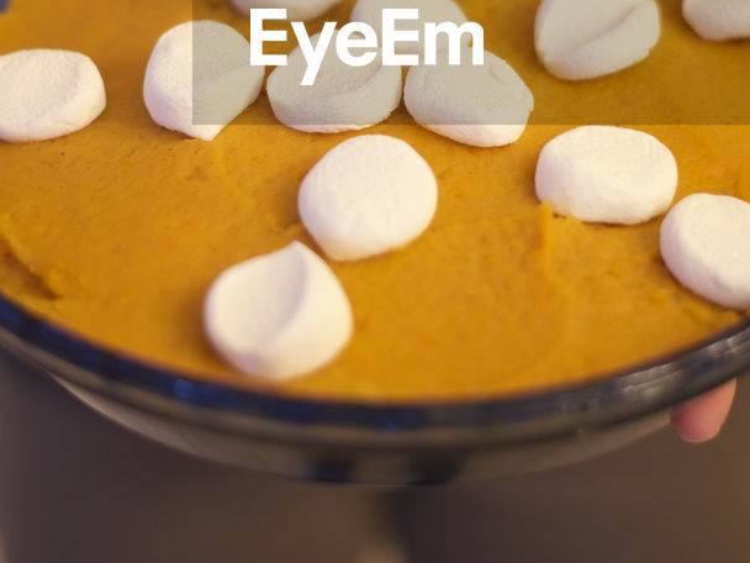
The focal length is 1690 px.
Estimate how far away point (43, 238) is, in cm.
42.8
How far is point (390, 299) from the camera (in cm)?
41.3
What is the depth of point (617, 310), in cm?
41.2
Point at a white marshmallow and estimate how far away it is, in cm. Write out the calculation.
Location: (279, 314)
Opposite edges: (205, 322), (348, 306)
Size in pixels = √((348 - 205)² + (322 - 306)²) = 144 px
Physical size ≈ 3.4 cm
Distance = focal length · physical size / size in pixels = 1690 · 3.4 / 144 = 39.9 cm
